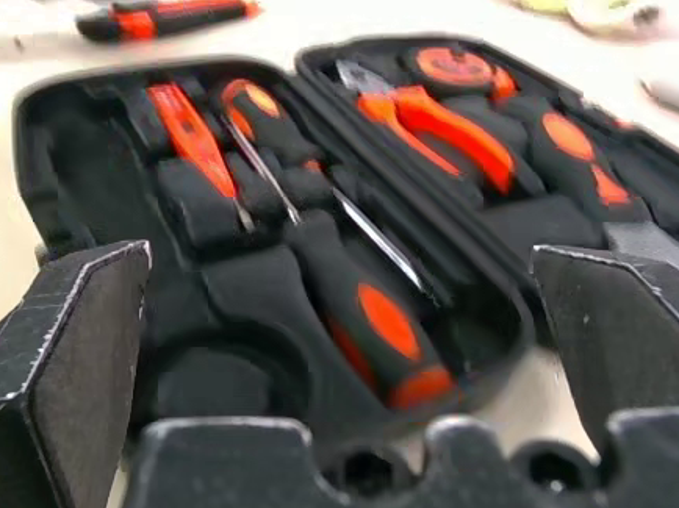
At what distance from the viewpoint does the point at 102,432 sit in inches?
2.87

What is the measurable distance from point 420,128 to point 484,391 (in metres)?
0.165

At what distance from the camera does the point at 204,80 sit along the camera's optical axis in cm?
34.0

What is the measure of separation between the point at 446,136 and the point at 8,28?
32.4 cm

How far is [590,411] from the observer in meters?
0.087

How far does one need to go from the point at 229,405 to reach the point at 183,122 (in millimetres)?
171

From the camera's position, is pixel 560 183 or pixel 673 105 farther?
pixel 673 105

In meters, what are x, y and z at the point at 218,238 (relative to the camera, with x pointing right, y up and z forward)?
(-0.048, 0.006, 0.240)

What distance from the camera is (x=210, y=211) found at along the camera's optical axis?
9.58 inches

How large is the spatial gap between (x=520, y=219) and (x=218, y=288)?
0.126 metres

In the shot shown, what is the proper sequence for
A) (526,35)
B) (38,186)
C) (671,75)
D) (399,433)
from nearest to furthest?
(399,433) < (38,186) < (671,75) < (526,35)

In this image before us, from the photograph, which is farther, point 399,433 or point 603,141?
point 603,141

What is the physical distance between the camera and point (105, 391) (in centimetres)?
7.5

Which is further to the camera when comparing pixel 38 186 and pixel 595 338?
pixel 38 186

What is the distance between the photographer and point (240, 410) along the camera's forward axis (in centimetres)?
17.7

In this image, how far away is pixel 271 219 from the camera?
25.0 centimetres

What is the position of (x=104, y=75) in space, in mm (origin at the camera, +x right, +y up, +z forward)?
(-124, 94, 314)

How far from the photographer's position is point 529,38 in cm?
51.6

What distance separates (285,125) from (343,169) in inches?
1.83

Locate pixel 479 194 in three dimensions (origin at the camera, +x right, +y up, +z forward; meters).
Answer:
(0.059, 0.025, 0.265)

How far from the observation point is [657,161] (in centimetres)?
30.5

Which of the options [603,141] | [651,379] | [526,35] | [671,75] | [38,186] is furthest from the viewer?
[526,35]

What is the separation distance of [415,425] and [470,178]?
13.8 centimetres
